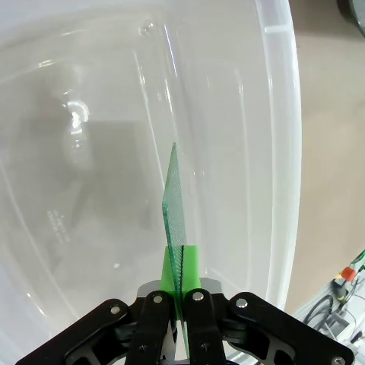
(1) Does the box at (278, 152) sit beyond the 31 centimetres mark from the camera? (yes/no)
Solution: no
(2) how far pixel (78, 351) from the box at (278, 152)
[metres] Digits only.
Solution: 0.139
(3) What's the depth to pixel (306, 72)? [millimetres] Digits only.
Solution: 265
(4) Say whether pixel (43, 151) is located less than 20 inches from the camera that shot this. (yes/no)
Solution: yes
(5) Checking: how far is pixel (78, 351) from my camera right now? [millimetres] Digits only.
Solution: 81
